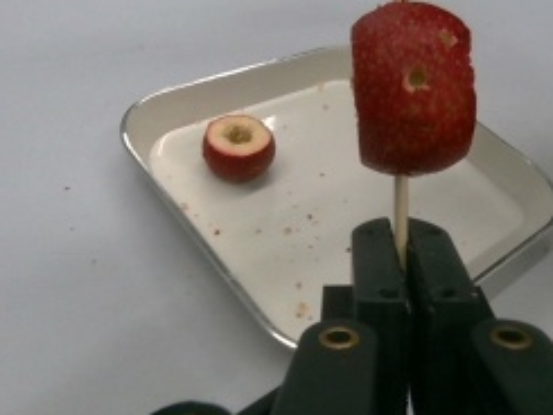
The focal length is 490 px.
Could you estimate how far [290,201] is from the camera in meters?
0.209

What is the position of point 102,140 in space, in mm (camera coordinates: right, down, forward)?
(-75, -29, 230)

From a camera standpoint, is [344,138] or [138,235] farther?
[344,138]

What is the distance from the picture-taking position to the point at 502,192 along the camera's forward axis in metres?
0.224

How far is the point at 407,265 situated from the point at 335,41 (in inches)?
10.25

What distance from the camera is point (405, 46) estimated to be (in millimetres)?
72

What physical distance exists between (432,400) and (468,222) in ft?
0.521

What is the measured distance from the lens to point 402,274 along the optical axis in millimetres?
77

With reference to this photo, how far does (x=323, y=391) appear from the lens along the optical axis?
54mm

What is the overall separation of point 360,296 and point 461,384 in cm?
1.9

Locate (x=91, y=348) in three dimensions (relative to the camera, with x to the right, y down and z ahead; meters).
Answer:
(-0.058, 0.045, 0.163)

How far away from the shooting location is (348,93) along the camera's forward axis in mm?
268

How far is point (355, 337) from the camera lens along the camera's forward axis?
64 millimetres

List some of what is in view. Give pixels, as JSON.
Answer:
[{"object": "tray", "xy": [515, 233]}, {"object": "thin skewer", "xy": [402, 204]}]

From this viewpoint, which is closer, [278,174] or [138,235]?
[138,235]

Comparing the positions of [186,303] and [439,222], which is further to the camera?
[439,222]

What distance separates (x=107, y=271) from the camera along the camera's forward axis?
183 millimetres

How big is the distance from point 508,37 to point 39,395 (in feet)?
1.182
